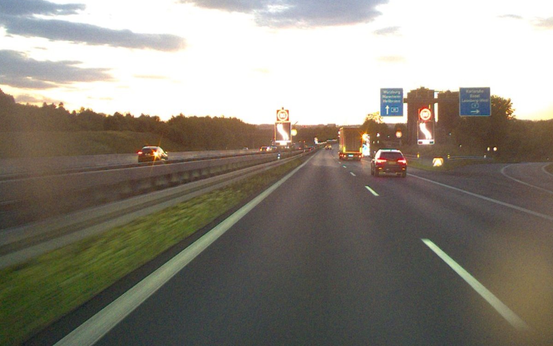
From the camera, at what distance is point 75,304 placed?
24.5 ft

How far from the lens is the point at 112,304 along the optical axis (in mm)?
7380

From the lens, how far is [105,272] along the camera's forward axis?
8908 millimetres

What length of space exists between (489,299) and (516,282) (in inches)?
43.5

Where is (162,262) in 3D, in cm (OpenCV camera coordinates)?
(-148, 112, 1001)

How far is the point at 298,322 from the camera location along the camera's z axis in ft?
21.7

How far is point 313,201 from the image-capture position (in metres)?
21.2

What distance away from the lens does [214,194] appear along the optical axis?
19946 mm

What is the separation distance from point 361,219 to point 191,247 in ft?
17.2

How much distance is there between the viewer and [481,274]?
353 inches

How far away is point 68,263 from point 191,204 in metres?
7.13

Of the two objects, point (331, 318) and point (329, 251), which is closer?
point (331, 318)

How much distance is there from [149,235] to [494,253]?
5.51 meters

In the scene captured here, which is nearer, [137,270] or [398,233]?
[137,270]

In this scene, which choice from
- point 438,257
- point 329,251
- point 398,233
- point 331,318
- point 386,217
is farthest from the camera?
point 386,217

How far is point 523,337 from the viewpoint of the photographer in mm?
5953

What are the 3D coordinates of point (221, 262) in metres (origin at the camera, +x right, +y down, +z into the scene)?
(-0.72, 1.13, 10.00)

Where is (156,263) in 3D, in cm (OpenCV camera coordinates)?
(-154, 111, 988)

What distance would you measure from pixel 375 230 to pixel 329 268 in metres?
4.51

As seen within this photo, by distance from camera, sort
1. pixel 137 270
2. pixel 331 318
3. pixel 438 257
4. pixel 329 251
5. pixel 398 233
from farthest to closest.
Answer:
pixel 398 233 > pixel 329 251 > pixel 438 257 > pixel 137 270 > pixel 331 318

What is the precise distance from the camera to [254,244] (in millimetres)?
12010

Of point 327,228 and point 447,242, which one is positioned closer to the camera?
point 447,242

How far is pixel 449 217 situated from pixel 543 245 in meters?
4.78
